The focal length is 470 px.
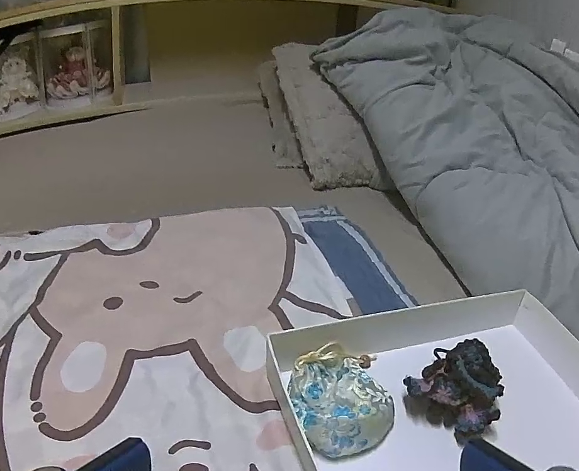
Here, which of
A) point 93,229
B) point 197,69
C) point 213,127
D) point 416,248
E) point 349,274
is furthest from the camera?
point 197,69

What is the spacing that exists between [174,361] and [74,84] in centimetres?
90.5

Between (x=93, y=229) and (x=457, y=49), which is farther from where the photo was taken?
(x=457, y=49)

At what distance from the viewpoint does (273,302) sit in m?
0.510

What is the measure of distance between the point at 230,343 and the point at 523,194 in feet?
1.453

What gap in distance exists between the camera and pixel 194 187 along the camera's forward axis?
781 millimetres

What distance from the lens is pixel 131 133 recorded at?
95.3cm

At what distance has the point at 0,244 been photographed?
57.0 cm

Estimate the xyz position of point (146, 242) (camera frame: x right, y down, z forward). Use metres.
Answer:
(-0.186, 0.004, 0.596)

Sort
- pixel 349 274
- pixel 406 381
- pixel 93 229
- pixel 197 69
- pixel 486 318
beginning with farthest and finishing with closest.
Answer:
1. pixel 197 69
2. pixel 93 229
3. pixel 349 274
4. pixel 486 318
5. pixel 406 381

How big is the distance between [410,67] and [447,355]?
587 millimetres

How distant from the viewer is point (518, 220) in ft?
1.851

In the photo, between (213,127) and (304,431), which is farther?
(213,127)

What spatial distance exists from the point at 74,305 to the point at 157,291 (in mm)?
98

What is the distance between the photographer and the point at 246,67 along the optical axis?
1325 mm

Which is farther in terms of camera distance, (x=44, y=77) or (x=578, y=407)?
(x=44, y=77)

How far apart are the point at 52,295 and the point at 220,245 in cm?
21.8

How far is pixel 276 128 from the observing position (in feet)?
3.204

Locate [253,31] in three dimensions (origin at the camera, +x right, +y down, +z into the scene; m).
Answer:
(-0.105, -0.604, 1.284)

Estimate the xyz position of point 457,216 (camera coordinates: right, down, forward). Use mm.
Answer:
(229, -32, 620)

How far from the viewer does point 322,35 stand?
134.5 centimetres

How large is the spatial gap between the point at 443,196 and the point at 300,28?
89.6 centimetres

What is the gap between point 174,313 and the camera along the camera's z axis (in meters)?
0.491
